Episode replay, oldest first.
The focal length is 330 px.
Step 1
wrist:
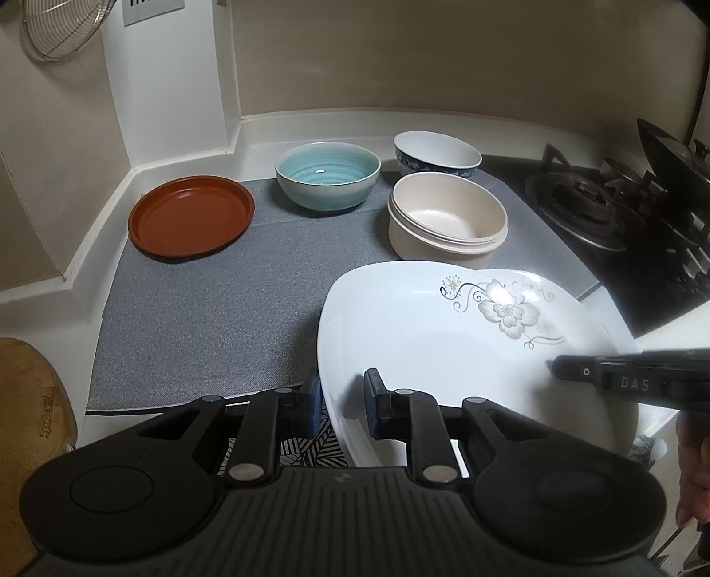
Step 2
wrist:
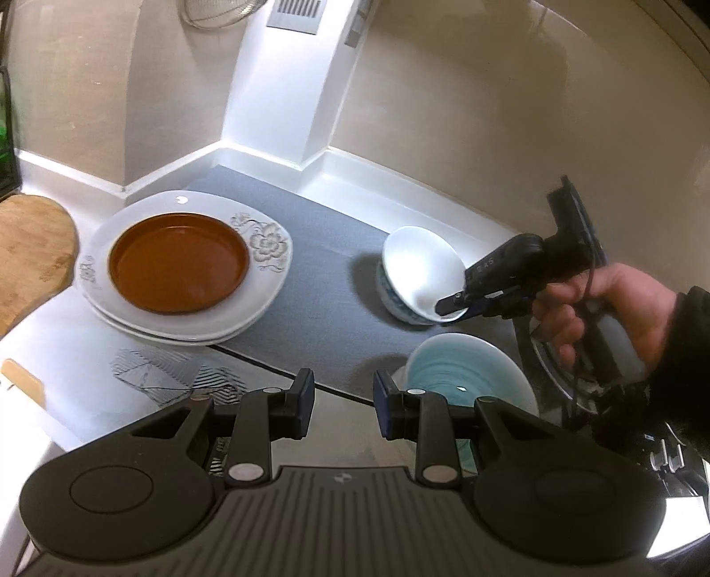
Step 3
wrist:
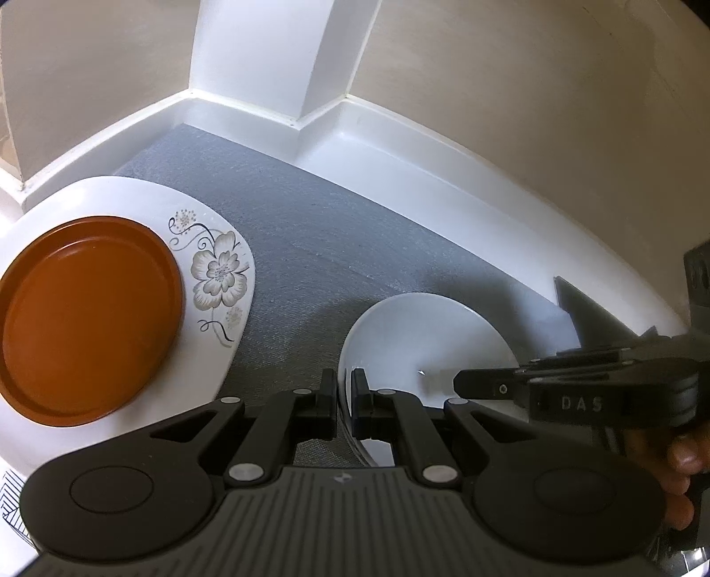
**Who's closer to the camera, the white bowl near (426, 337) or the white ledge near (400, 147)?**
the white bowl

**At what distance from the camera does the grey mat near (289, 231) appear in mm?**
about 264 mm

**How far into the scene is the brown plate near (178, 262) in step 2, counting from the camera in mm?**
about 298 mm

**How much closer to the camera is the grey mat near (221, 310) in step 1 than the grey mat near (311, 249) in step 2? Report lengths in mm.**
142 mm

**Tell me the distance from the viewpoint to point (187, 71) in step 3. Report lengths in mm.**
about 267 mm

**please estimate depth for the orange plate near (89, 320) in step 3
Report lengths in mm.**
about 157 mm

